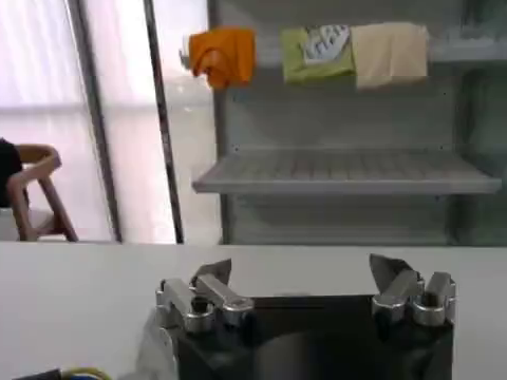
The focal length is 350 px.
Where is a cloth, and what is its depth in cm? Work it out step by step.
Location: (390, 45)
Edge pixels: (354, 57), (427, 50)
Size in pixels = √((427 - 354)² + (57 - 50)²) = 73 px
Actual size ≈ 18.6 cm
Depth = focal length × actual size / size in pixels = 350 × 18.6 / 73 = 89.2 cm
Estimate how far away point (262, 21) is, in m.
1.28
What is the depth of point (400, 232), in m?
1.41
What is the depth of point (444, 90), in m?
1.26
